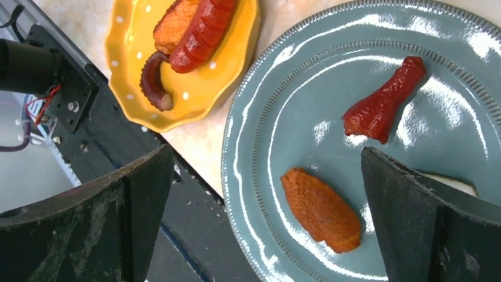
What's the horizontal offset of the grey-blue plate at x=486, y=129 from the tool tip in this view? Answer: right: 12.5 cm
Do I correct left or right to get aligned with the yellow plate at x=200, y=89? Answer: left
The sausage at x=205, y=34 is on the left or the right of the end effector? Answer: left
How far is the sausage at x=205, y=34 in front of your fingers, counting only the direction they point? Answer: 13.7 cm
